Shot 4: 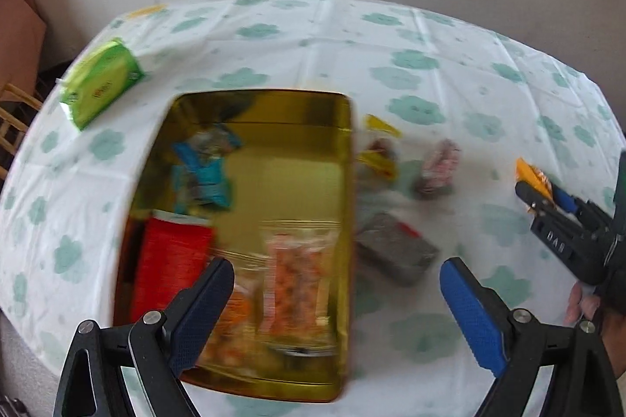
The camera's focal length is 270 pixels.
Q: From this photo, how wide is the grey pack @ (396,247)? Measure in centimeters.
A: 4cm.
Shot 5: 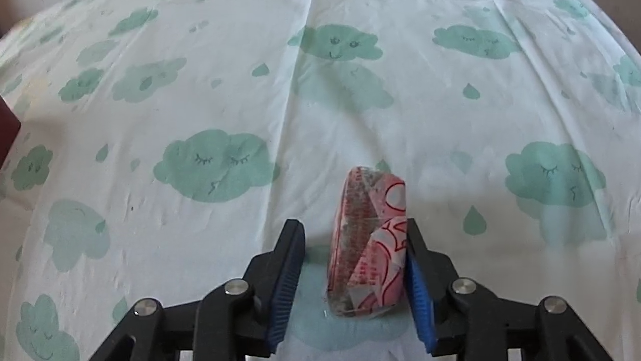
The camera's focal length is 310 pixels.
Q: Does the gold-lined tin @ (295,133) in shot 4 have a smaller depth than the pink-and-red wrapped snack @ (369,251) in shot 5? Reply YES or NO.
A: NO.
